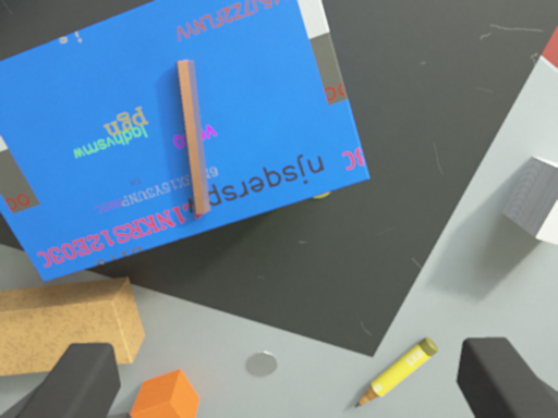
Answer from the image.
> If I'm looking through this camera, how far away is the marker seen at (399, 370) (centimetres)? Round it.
33cm.
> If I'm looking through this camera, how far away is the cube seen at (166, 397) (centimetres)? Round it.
32cm.
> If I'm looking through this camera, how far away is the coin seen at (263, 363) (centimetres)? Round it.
34cm.
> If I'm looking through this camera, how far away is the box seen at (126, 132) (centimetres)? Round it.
20cm.
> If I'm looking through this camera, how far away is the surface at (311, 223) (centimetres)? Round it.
30cm.
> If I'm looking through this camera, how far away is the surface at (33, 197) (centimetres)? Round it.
21cm.
